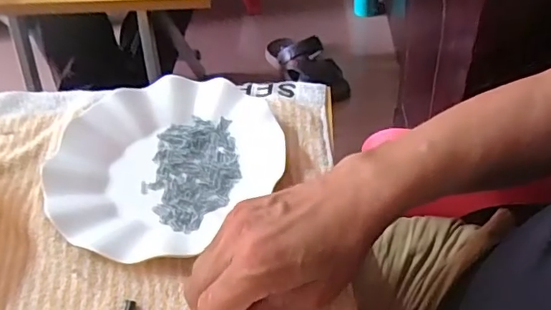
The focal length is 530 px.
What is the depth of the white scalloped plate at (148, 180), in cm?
43.0
